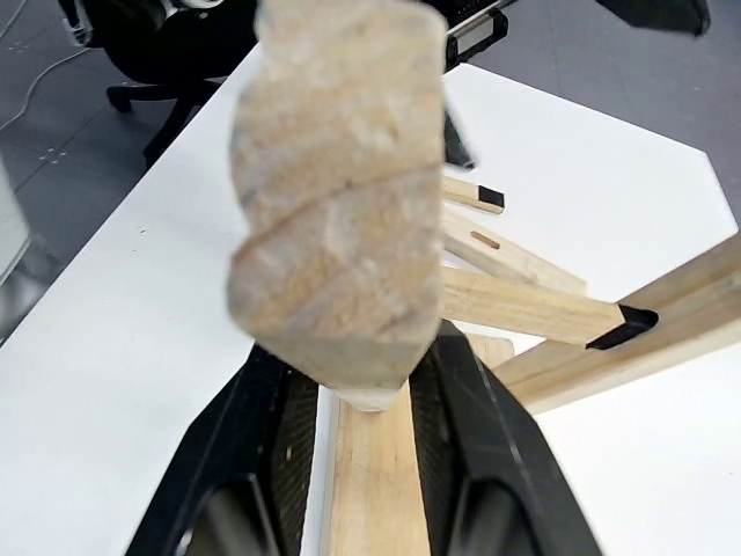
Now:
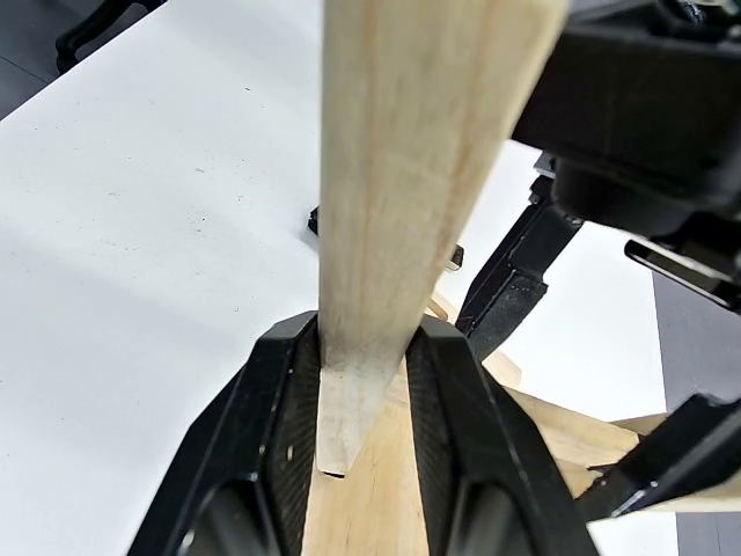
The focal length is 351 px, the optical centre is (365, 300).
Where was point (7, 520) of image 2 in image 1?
[202, 404]
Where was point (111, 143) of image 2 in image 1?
[218, 168]
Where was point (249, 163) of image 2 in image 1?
hidden
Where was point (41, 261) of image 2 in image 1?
[193, 246]
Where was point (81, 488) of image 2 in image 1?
hidden
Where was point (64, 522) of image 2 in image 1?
hidden
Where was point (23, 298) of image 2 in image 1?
[187, 270]
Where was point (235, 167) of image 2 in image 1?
hidden
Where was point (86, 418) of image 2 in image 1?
[241, 337]
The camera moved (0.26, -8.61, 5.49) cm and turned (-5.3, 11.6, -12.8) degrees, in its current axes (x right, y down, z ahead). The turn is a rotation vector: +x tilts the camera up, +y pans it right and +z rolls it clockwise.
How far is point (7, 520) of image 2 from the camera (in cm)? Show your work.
Match in image 1: (202, 404)
Lens distortion: too large to triangulate
Depth by eye ≈ 16.0 cm
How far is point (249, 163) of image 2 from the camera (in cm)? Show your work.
Match in image 1: hidden, so can't triangulate
Depth by eye ≈ 29.0 cm
